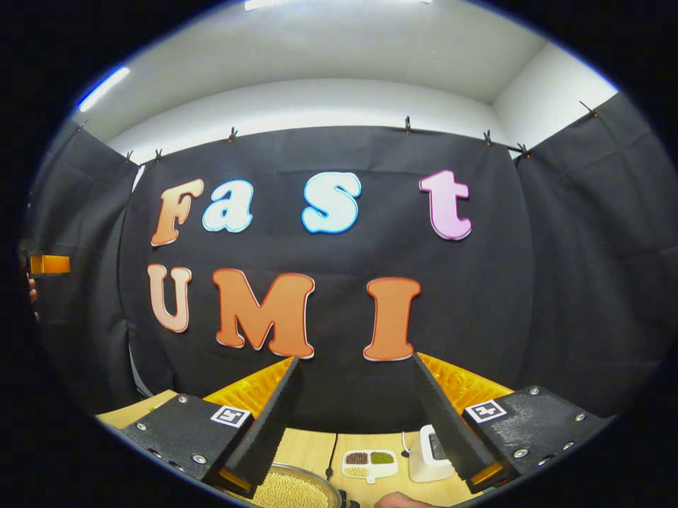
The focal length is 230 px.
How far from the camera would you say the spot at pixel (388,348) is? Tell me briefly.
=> The camera is separated from the spot at pixel (388,348) by 18 inches.
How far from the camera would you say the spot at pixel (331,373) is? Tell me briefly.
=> The camera is separated from the spot at pixel (331,373) by 18 inches.
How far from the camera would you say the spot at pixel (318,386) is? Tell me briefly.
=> The camera is separated from the spot at pixel (318,386) by 18 inches.
